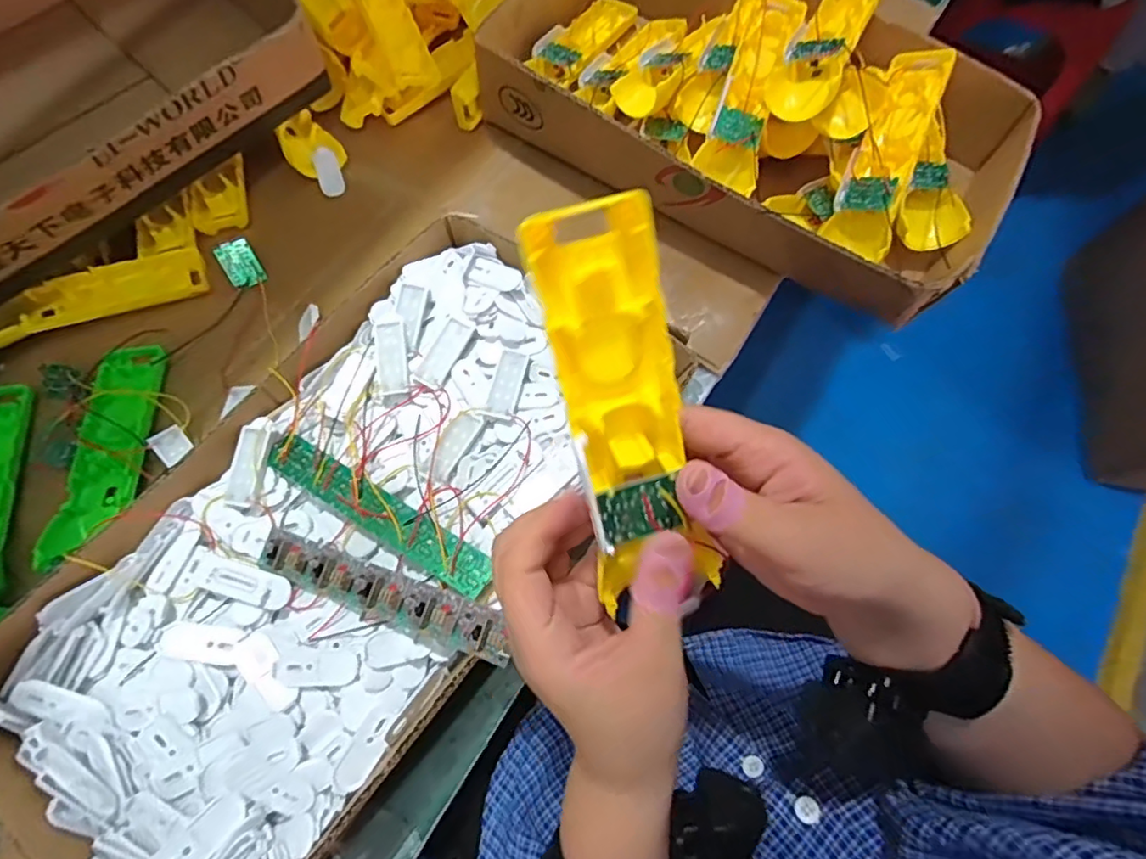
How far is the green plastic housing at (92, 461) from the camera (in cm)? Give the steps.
Opposite edges: (130, 346), (50, 570)
Actual size ≈ 16.5 cm
Size in the image = sqrt((130 - 50)^2 + (570 - 346)^2) = 238 px
Focal length ≈ 580 px
Distance from the camera = focal length * actual size / size in the image = 580 * 16.5 / 238 = 40.2 cm
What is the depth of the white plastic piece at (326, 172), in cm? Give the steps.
Opposite edges: (321, 146), (336, 197)
Actual size ≈ 4.7 cm
Size in the image = sqrt((336 - 321)^2 + (197 - 146)^2) = 53 px
Distance from the camera = focal length * actual size / size in the image = 580 * 4.7 / 53 = 51.4 cm
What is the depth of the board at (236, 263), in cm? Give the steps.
Opposite edges: (227, 241), (253, 286)
Actual size ≈ 4.2 cm
Size in the image = sqrt((253 - 227)^2 + (286 - 241)^2) = 52 px
Distance from the camera = focal length * actual size / size in the image = 580 * 4.2 / 52 = 46.8 cm
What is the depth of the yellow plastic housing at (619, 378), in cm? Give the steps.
Opposite edges: (605, 195), (697, 591)
Actual size ≈ 15.1 cm
Size in the image = sqrt((697 - 605)^2 + (591 - 195)^2) = 407 px
Distance from the camera = focal length * actual size / size in the image = 580 * 15.1 / 407 = 21.5 cm
